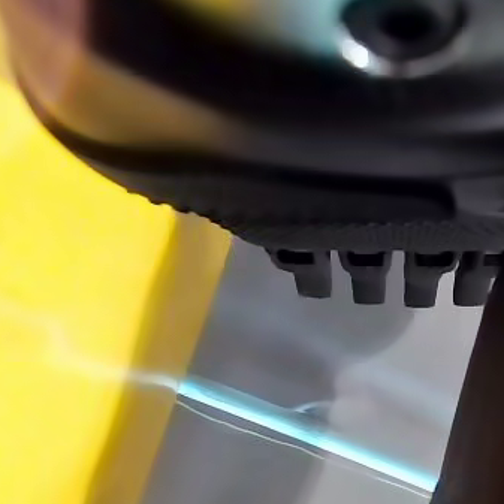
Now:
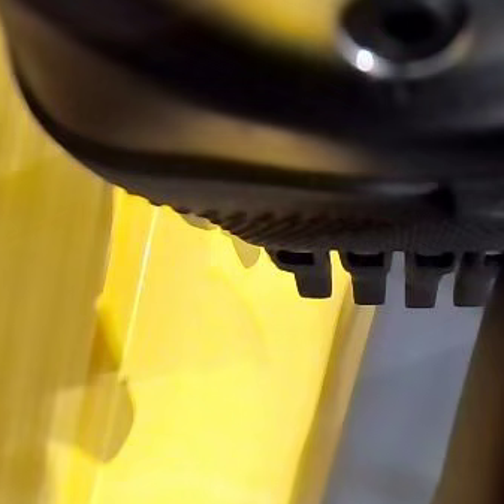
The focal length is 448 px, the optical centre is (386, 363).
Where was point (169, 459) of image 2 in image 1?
out of view
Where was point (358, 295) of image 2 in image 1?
on the gripper
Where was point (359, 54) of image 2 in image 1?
moved
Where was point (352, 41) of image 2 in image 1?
moved
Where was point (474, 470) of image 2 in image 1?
on the gripper
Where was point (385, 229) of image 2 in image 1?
on the gripper
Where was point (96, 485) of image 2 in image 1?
out of view
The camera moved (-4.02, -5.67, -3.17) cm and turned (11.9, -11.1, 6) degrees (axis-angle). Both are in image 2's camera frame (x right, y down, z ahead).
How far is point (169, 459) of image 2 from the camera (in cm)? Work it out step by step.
Match in image 1: out of view, so can't triangulate
Depth by eye: about 18.3 cm
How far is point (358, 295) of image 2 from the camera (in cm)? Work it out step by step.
Match in image 1: it moves with the camera, so can't triangulate
Depth by eye: about 12.0 cm
